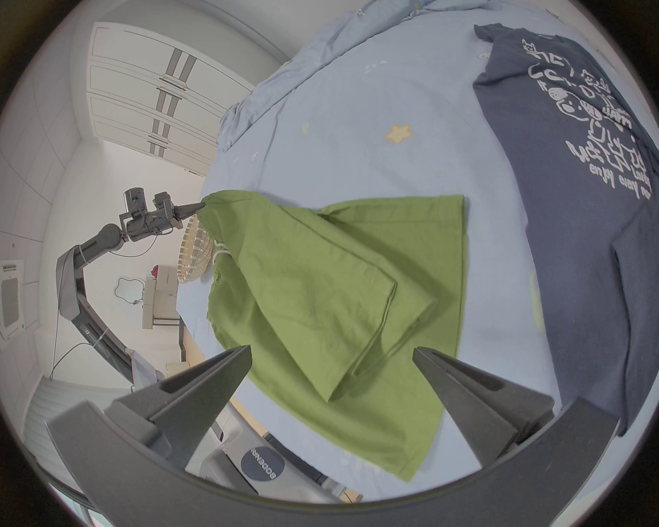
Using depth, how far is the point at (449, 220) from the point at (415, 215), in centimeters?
Around 3.0 centimeters.
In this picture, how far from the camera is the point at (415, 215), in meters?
Around 0.147 meters.
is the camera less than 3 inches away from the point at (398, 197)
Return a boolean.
False
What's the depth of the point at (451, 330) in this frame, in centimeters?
Around 11.6 centimeters.
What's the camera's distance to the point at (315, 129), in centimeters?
Around 29.1 centimeters.
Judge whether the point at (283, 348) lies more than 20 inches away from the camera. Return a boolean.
False
